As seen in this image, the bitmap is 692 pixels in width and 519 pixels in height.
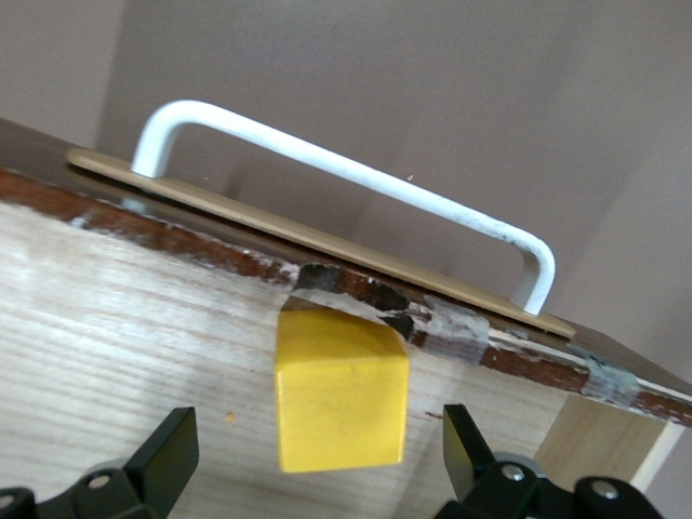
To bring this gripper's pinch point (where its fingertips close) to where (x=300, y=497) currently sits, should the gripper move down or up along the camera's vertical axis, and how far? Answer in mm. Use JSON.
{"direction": "down", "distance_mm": 70}

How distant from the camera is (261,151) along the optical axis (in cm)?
28.2

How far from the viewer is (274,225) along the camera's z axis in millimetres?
143

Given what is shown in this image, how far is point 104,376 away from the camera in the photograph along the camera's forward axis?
0.191m

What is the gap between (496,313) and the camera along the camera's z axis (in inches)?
6.19

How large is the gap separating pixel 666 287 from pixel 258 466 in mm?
353

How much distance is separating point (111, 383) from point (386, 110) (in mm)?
226

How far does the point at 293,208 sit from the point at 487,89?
0.510 feet

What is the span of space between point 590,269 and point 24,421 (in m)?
0.383

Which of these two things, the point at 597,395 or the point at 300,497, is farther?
the point at 300,497

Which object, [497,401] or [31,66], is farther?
[31,66]

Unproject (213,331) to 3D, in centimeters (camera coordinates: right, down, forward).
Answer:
(-6.2, 3.2, 19.0)

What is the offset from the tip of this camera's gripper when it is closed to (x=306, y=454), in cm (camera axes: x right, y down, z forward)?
(-0.4, 0.9, -1.7)

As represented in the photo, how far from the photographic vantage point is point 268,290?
0.188m

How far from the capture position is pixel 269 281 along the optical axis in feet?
0.387

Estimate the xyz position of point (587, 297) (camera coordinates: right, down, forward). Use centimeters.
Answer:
(20.0, 3.1, 34.8)

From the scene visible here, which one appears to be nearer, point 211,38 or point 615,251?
point 211,38

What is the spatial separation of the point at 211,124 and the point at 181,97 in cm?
15.8

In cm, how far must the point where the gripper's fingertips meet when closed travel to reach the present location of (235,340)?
5.6

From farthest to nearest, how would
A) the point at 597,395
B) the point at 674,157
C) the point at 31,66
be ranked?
the point at 674,157 → the point at 31,66 → the point at 597,395

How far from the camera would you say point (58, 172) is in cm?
11.7

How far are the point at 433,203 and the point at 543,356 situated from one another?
2.49 inches

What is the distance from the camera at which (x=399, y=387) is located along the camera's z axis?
0.143 meters

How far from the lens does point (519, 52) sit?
0.901 feet

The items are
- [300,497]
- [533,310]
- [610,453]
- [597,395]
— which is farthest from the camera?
[300,497]

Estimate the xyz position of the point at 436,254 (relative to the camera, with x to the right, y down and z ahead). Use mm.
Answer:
(67, -5, 322)

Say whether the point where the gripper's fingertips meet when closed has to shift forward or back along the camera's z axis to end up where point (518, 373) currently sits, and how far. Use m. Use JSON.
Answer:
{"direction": "back", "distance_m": 0.029}
